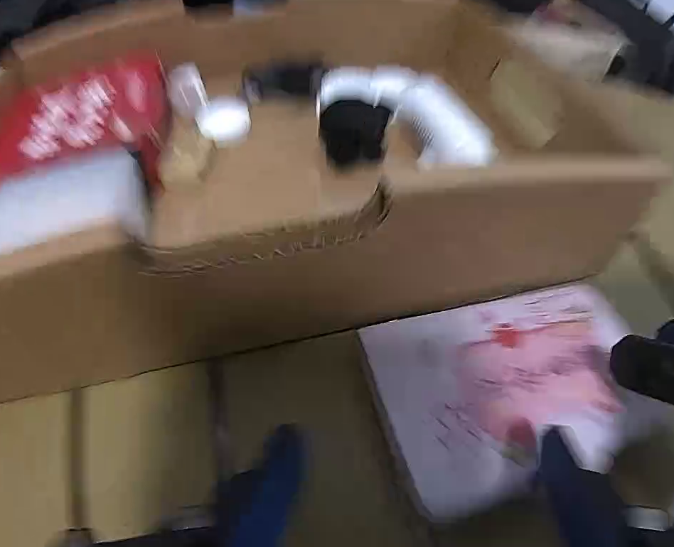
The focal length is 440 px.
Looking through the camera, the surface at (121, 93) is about 20.9 centimeters away.
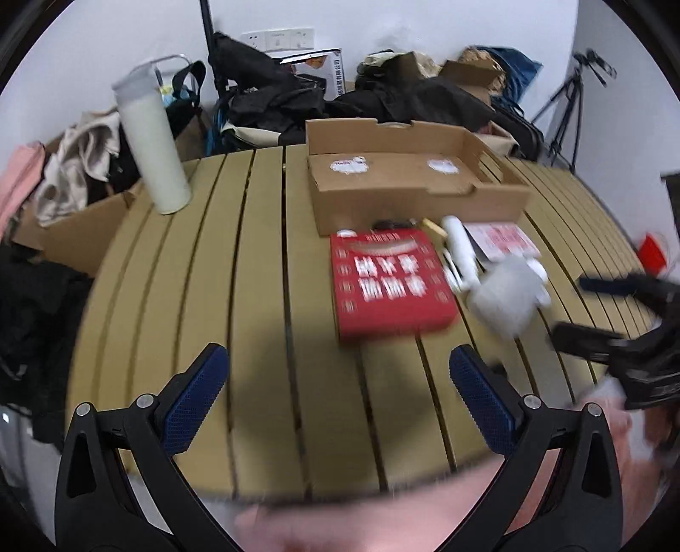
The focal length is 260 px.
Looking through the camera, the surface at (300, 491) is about 14.5 centimeters away.
